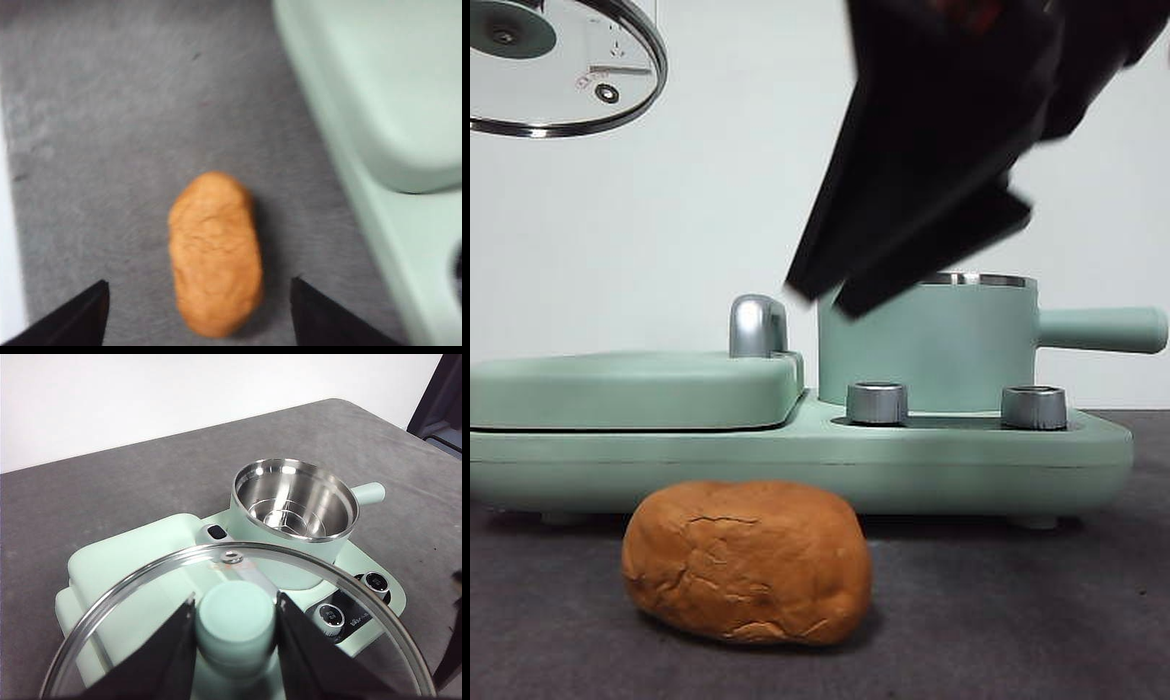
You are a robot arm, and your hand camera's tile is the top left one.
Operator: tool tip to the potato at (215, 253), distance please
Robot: approx 8.1 cm
